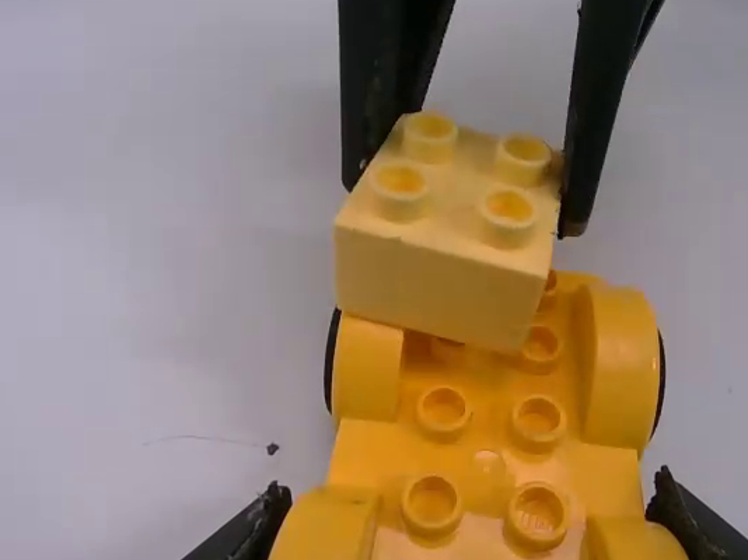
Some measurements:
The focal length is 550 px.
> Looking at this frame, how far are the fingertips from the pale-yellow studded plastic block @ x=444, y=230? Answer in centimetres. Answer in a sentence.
The pale-yellow studded plastic block @ x=444, y=230 lies roughly 5.0 cm from the fingertips.
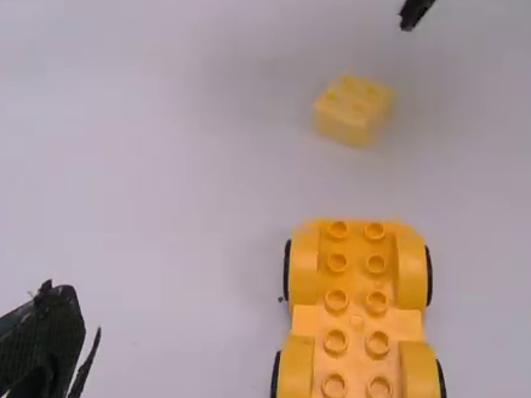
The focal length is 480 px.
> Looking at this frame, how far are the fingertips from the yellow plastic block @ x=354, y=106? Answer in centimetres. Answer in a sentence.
The yellow plastic block @ x=354, y=106 lies roughly 17.7 cm from the fingertips.
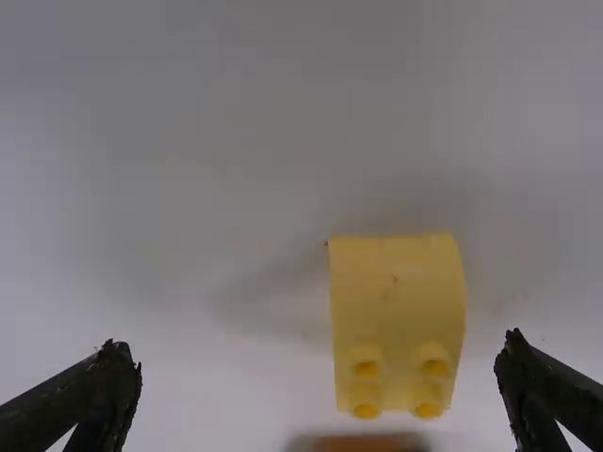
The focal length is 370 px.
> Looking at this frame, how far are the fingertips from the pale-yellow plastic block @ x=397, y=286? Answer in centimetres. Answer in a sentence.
The pale-yellow plastic block @ x=397, y=286 lies roughly 3.2 cm from the fingertips.
